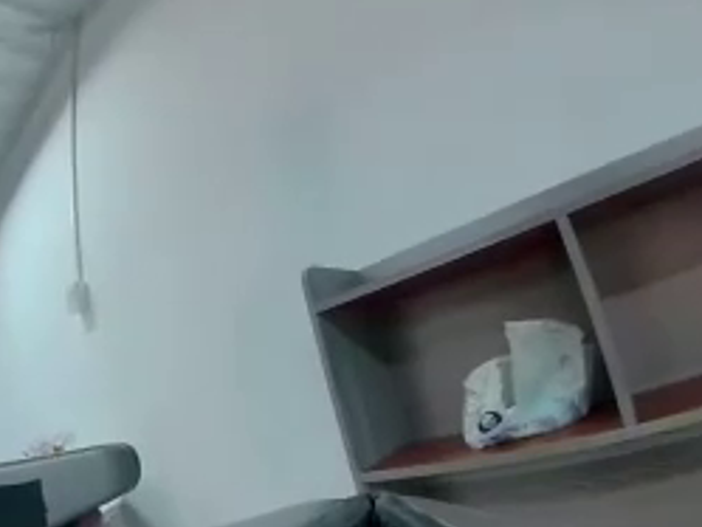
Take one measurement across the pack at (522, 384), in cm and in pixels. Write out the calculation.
Real size ≈ 13.5 cm
Edges: (463, 384), (590, 384)
Apparent size = 590 - 463 = 127 px
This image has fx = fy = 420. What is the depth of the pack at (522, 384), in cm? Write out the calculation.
Distance from the camera = focal length * real size / apparent size = 420 * 13.5 / 127 = 44.6 cm
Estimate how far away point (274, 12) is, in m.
0.775
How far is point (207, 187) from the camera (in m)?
0.853
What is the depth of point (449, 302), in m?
0.577
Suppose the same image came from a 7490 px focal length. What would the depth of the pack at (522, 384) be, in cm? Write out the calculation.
Distance from the camera = focal length * real size / apparent size = 7490 * 13.5 / 127 = 796.2 cm
